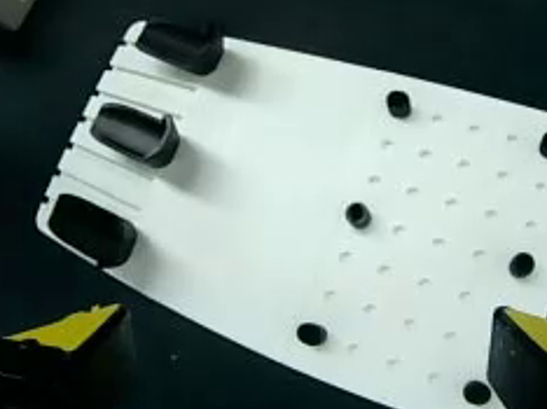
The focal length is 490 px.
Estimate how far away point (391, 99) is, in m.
0.24
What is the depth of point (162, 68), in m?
0.30
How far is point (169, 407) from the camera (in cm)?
22.7
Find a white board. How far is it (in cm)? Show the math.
Location: (255, 157)
Endpoints: (259, 355), (361, 67)
Span in the image = sqrt((361 - 259)**2 + (355 - 67)**2) = 306 px
Physical span ~ 16.0 cm
Distance from the camera = focal length * physical span / span in the image = 490 * 16.0 / 306 = 25.6 cm
